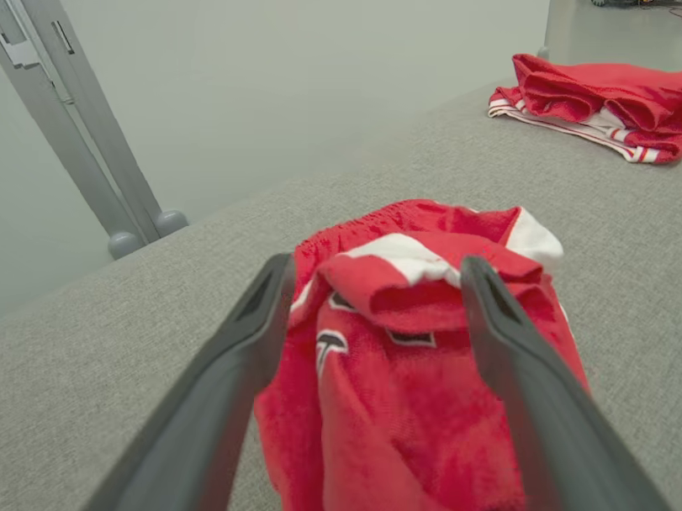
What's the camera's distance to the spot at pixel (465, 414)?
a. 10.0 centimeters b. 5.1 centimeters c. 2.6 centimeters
a.
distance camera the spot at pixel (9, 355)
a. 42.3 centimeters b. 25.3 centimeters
b.
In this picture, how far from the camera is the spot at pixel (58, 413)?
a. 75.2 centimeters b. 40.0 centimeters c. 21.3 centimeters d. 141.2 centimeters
c.
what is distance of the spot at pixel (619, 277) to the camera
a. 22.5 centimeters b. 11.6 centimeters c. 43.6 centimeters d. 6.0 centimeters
a.
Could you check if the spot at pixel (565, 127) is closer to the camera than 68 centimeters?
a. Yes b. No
a.
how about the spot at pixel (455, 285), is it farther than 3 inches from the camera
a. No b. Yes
b.
